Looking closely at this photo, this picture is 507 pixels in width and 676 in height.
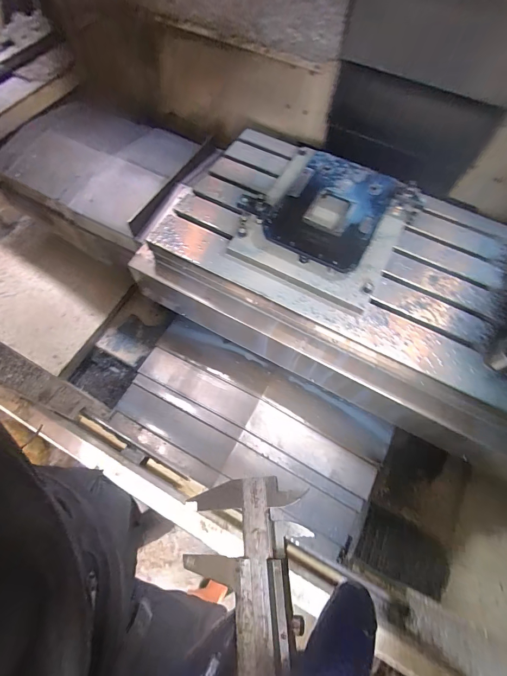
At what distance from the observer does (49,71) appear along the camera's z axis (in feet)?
4.230

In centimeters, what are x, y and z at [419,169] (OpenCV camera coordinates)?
(71.6, -73.0, 139.5)

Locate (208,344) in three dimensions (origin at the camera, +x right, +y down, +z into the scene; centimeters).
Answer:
(-15.8, 2.2, 113.8)

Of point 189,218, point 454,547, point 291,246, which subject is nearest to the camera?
point 291,246

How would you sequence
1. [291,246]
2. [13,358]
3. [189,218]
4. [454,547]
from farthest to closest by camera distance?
[454,547] > [189,218] > [291,246] > [13,358]

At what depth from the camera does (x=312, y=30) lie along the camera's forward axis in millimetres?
1185

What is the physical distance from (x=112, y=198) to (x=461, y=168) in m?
1.376

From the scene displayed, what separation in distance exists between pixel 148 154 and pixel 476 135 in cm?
122.9

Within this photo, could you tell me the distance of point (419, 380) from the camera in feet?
2.617

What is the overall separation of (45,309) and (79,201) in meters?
0.501

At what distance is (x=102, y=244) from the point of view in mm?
1218

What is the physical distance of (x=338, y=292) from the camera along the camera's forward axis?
0.805 meters

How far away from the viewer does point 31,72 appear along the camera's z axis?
1.263m

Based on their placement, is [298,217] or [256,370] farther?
[256,370]

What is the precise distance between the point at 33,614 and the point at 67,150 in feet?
4.796

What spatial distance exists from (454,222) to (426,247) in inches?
4.80

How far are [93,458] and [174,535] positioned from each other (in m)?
0.576

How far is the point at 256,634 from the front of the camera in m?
0.146

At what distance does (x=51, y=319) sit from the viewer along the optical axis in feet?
4.394

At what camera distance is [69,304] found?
53.96 inches

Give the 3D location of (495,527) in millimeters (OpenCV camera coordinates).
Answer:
(794, 620, 1059)

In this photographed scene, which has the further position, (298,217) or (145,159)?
(145,159)

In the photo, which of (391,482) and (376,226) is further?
(391,482)
